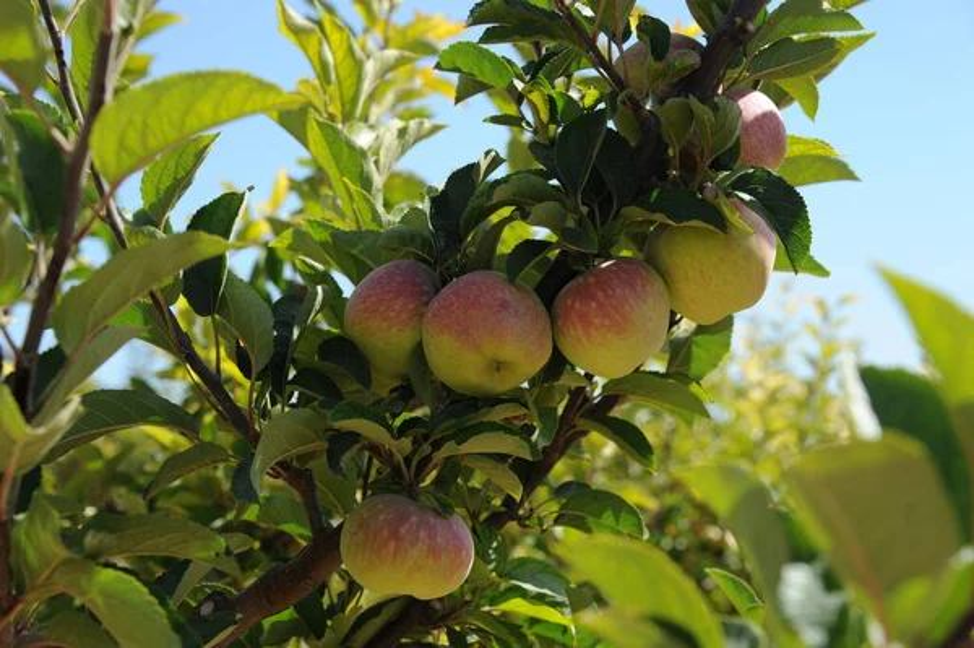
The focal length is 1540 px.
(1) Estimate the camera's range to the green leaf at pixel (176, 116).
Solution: 62.8 cm
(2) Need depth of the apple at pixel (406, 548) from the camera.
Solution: 80.9 cm
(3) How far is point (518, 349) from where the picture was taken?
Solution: 81.2 cm
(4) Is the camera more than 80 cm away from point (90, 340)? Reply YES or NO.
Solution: NO
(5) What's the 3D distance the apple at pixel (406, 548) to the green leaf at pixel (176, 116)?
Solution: 28.5 cm
